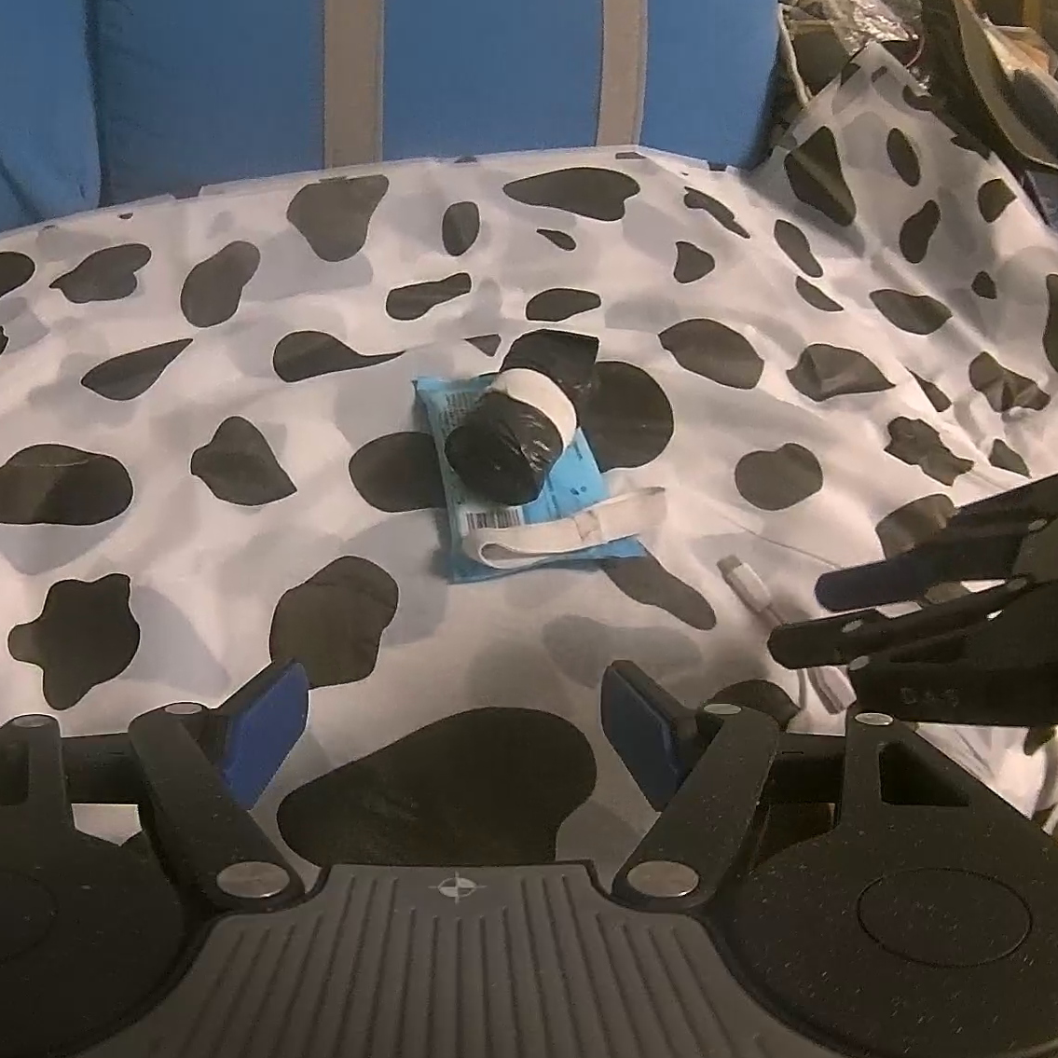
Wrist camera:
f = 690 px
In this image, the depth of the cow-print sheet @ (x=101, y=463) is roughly 298 mm.
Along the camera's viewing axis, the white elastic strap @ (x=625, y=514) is 291 mm out.
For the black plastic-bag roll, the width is 41 mm.
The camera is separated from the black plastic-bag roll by 274 mm.
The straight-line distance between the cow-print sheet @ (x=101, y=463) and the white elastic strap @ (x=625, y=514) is 241 mm.
